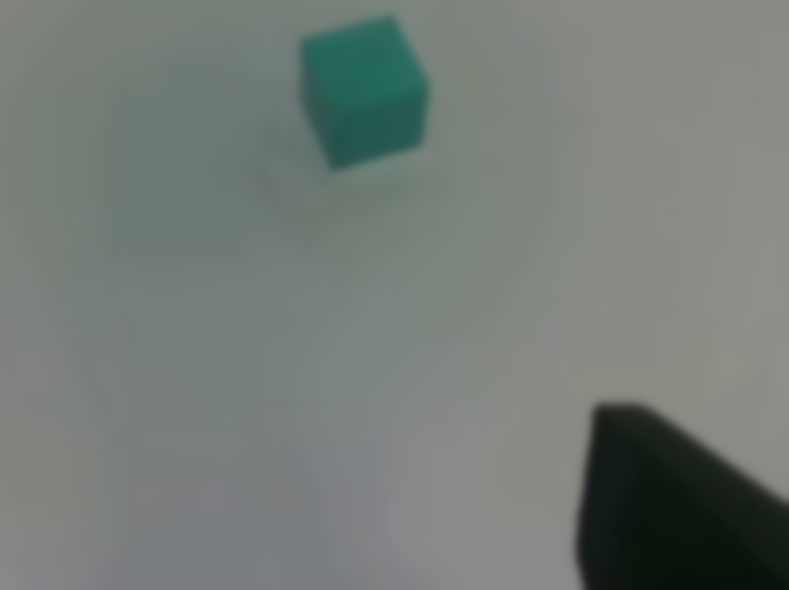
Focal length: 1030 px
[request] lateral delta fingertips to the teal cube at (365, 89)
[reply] 4.2 centimetres to the right
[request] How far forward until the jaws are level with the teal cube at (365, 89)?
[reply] Approx. 27.3 centimetres
